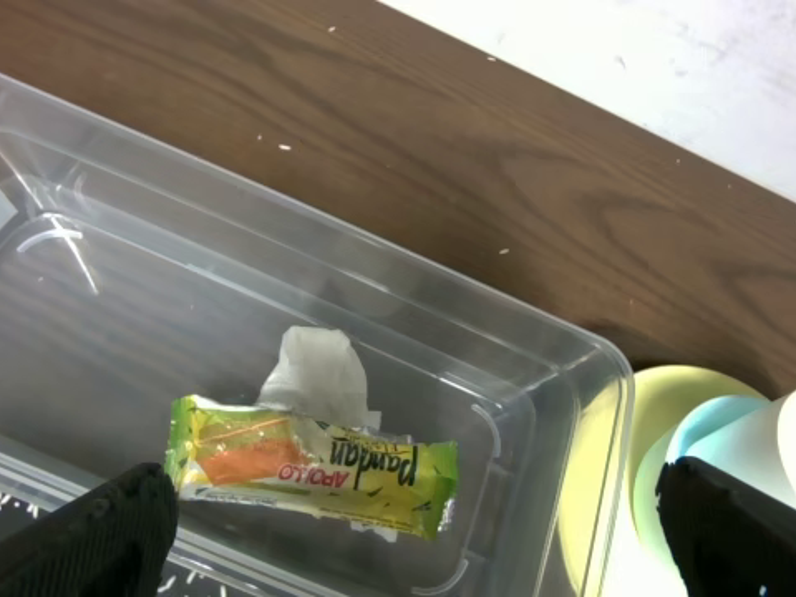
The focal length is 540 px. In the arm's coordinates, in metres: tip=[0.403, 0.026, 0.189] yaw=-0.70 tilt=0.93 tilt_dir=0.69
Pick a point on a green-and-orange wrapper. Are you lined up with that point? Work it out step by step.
Green-and-orange wrapper: at (252, 455)
Spot straight below the gripper: (316, 532)
Gap right in the image ≈ -0.034 m
Gap up in the image ≈ 0.031 m
Image right, in the arm's axes = (cos(yaw), sin(yaw)) = (cos(-0.70), sin(-0.70)) = (0.765, -0.644)
Image up, in the arm's axes = (-sin(yaw), cos(yaw)) = (0.644, 0.765)
Move = gap right × image right + gap up × image up = -0.034 × (0.765, -0.644) + 0.031 × (0.644, 0.765) = (-0.006, 0.046) m
Goal = tip + move = (0.403, 0.026) + (-0.006, 0.046) = (0.397, 0.072) m
Length of the move = √((-0.006)² + 0.046²) = 0.046 m
Lined up (within 0.02 m)? 0.046 ≥ 0.02, so no
